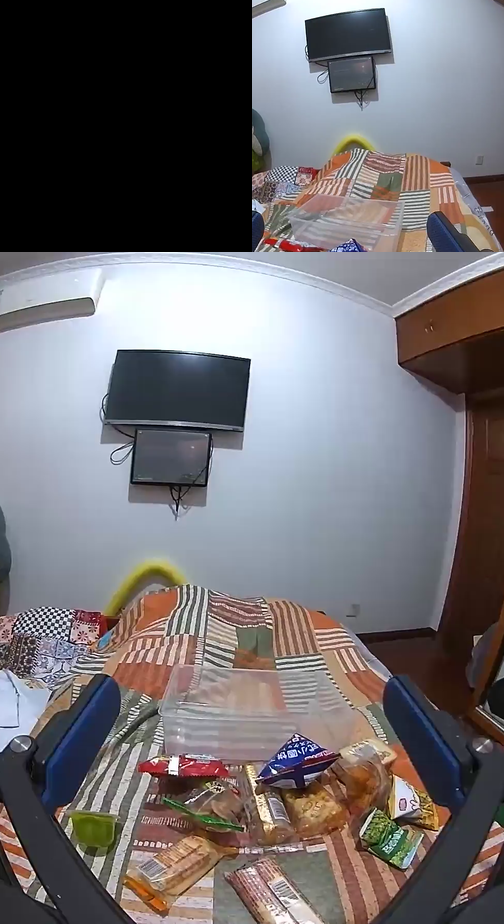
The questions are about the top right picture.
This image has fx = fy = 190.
How far is the spot at pixel (x=316, y=177) located from the red packet at pixel (x=291, y=245)?
That's roughly 70.9 centimetres.

distance from camera to the red packet at pixel (x=291, y=245)?
Around 29.0 centimetres.

What's the depth to the spot at pixel (x=402, y=154)?
Close to 103.8 centimetres.

Need the farther of the spot at pixel (x=398, y=92) and the spot at pixel (x=309, y=193) from the camera.
The spot at pixel (x=398, y=92) is the farther one.

Checking: how far is the spot at pixel (x=311, y=66) from my camera right now?
Its depth is about 167.0 centimetres.

